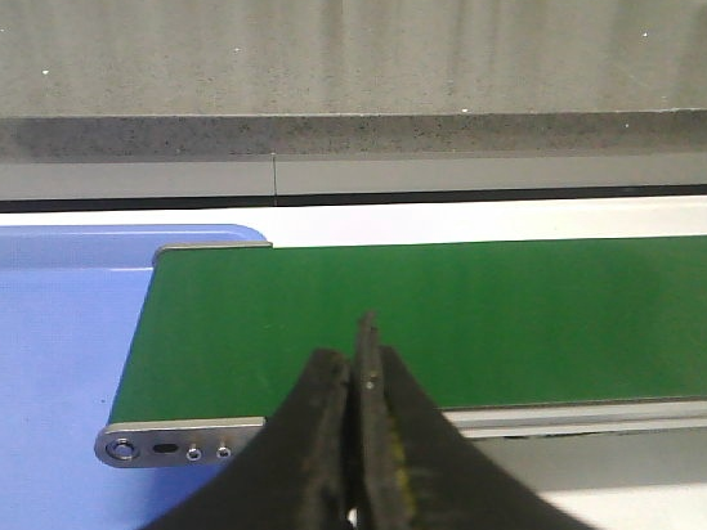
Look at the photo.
From where the picture was taken, point (x=433, y=356) is about 35.2 centimeters away.
From where the picture was taken, point (x=300, y=229) is about 58.1 centimeters away.
In this image, the depth of point (x=596, y=299) is roughly 40.0 centimeters.
In this image, the depth of point (x=529, y=365) is roughly 34.8 centimeters.
From the viewpoint of this photo, point (x=641, y=98) is 63.3 centimeters away.
